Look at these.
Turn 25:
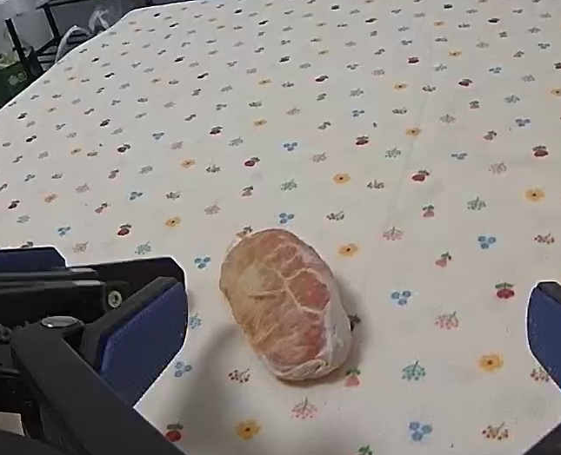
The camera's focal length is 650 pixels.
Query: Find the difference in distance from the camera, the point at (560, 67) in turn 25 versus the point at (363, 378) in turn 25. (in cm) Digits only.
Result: 11.6
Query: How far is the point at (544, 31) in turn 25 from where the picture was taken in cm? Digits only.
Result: 36.3
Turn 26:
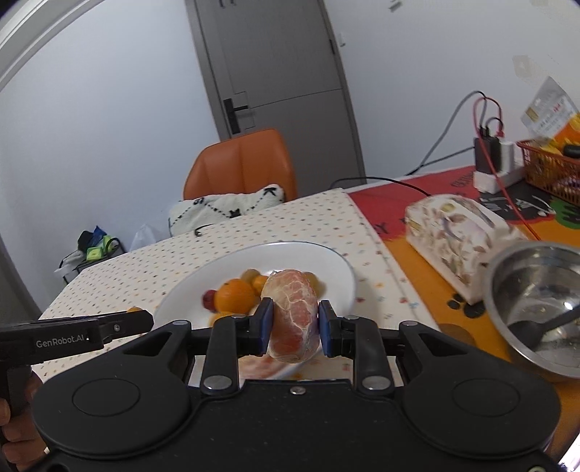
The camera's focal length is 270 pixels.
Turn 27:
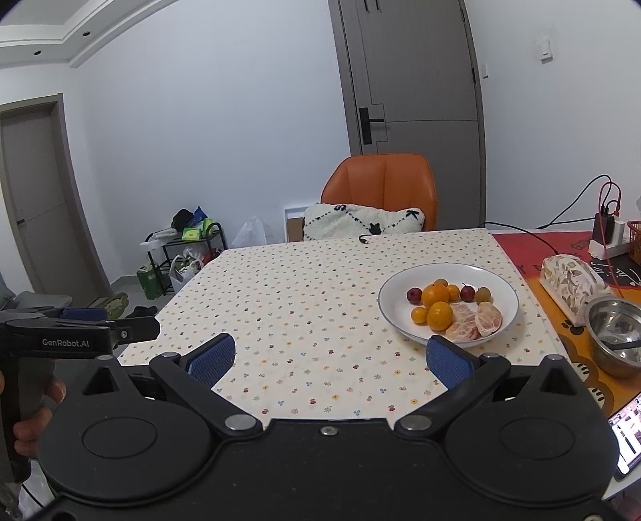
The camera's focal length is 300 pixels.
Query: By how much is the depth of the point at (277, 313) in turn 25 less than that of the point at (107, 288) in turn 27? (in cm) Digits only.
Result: 203.0
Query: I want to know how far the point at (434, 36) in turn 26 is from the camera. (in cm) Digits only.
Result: 60.8
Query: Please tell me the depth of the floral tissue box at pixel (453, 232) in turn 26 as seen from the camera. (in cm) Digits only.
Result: 22.0
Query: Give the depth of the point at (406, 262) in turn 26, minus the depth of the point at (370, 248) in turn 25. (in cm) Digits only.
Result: 4.0
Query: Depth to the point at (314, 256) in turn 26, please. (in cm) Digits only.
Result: 29.0
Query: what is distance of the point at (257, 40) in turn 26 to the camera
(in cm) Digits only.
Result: 134.5
